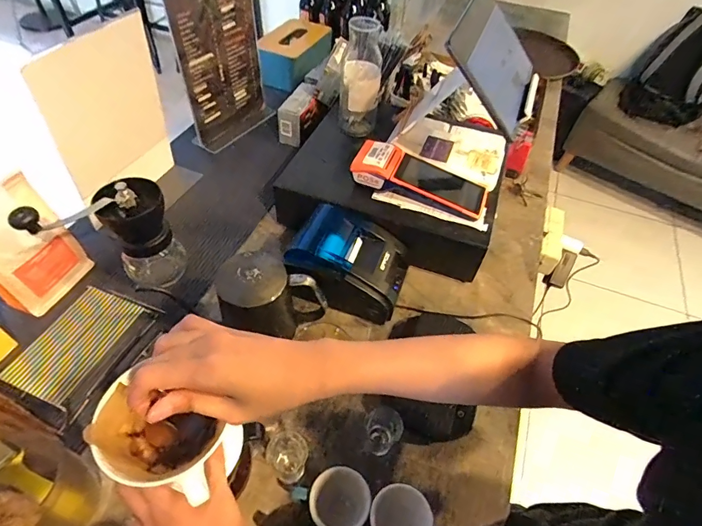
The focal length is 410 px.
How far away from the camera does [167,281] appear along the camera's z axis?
2.188 feet

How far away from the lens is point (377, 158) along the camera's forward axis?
64.8 centimetres

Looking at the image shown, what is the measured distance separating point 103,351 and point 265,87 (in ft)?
2.305

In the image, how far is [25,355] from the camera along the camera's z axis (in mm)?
518

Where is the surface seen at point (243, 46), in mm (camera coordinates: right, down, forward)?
(-221, -448, 848)

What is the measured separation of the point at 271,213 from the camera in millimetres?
762

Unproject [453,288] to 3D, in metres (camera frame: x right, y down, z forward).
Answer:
(0.171, 0.043, 0.684)

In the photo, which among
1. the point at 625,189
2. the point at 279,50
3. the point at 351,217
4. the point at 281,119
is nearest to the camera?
the point at 351,217

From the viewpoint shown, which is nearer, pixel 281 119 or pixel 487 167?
pixel 487 167

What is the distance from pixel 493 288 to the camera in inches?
26.84

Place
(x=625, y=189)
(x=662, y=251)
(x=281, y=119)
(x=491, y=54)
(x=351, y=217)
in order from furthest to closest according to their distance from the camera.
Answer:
(x=625, y=189), (x=662, y=251), (x=281, y=119), (x=491, y=54), (x=351, y=217)

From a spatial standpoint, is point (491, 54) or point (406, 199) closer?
point (406, 199)

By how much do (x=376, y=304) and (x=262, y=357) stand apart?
1.000ft

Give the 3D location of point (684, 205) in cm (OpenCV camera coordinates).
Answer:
(146.8, -25.2, 180.8)

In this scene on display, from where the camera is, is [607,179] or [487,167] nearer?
[487,167]

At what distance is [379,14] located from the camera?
104.3 cm

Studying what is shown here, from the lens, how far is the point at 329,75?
851mm

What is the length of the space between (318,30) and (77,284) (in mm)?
826

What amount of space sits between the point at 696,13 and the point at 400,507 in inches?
76.03

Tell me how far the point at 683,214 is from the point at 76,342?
2.270 m

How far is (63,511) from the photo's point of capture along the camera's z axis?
426 millimetres

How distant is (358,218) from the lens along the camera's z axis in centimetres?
64.5

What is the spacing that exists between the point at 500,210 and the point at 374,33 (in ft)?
1.266
